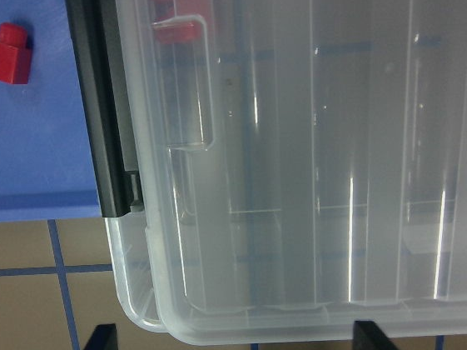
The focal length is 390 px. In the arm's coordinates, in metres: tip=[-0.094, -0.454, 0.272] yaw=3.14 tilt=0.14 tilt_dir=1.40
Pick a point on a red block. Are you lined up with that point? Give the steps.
Red block: at (7, 60)
Where the gripper would land: (221, 179)
Error right in the image ≈ -0.212 m
Error up in the image ≈ 0.132 m
Image right, in the arm's axes = (cos(yaw), sin(yaw)) = (cos(3.14), sin(3.14)) = (-1.000, 0.002)
Image up, in the arm's axes = (-sin(yaw), cos(yaw)) = (-0.002, -1.000)
Move = error right * image right + error up * image up = -0.212 * (-1.000, 0.002) + 0.132 * (-0.002, -1.000) = (0.212, -0.132) m
New position = tip + move = (-0.094, -0.454) + (0.212, -0.132) = (0.118, -0.586) m
Length of the move = sqrt(0.212^2 + (-0.132)^2) = 0.250 m
Lined up (within 0.02 m)? 0.250 >= 0.02, so no
